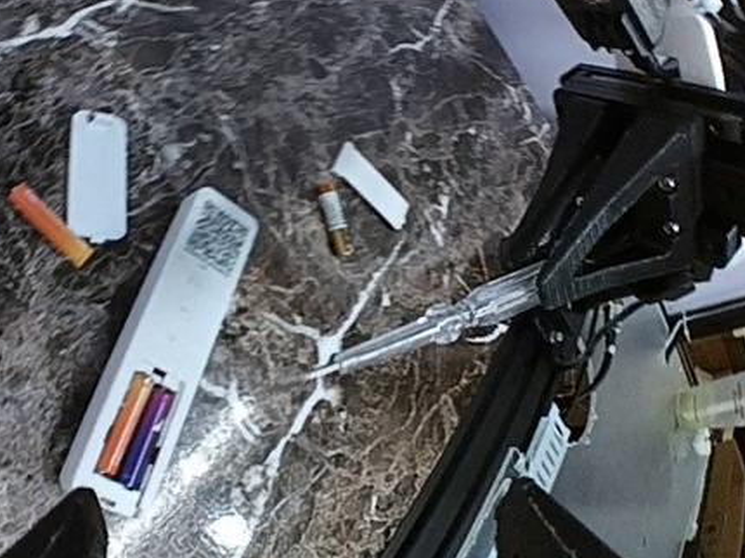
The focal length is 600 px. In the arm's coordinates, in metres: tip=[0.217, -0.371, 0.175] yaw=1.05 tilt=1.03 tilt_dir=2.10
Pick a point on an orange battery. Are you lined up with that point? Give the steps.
Orange battery: at (30, 205)
Spot straight below the gripper: (47, 472)
Error right in the picture ≈ -0.022 m
Error up in the picture ≈ 0.106 m
Picture right, in the arm's axes = (cos(yaw), sin(yaw)) = (cos(1.05), sin(1.05)) = (0.498, 0.867)
Picture up, in the arm's axes = (-sin(yaw), cos(yaw)) = (-0.867, 0.498)
Move = error right · picture right + error up · picture up = -0.022 · (0.498, 0.867) + 0.106 · (-0.867, 0.498) = (-0.103, 0.034) m
Goal = tip + move = (0.217, -0.371) + (-0.103, 0.034) = (0.114, -0.337) m
Distance to move = √((-0.103)² + 0.034²) = 0.108 m
Lined up (within 0.02 m)? 0.108 ≥ 0.02, so no
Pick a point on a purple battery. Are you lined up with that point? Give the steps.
Purple battery: at (137, 461)
Spot straight below the gripper: (47, 472)
Error right in the picture ≈ 0.031 m
Error up in the picture ≈ 0.008 m
Picture right, in the arm's axes = (cos(yaw), sin(yaw)) = (cos(1.05), sin(1.05)) = (0.498, 0.867)
Picture up, in the arm's axes = (-sin(yaw), cos(yaw)) = (-0.867, 0.498)
Move = error right · picture right + error up · picture up = 0.031 · (0.498, 0.867) + 0.008 · (-0.867, 0.498) = (0.009, 0.031) m
Goal = tip + move = (0.217, -0.371) + (0.009, 0.031) = (0.226, -0.340) m
Distance to move = √(0.009² + 0.031²) = 0.032 m
Lined up (within 0.02 m)? 0.032 ≥ 0.02, so no
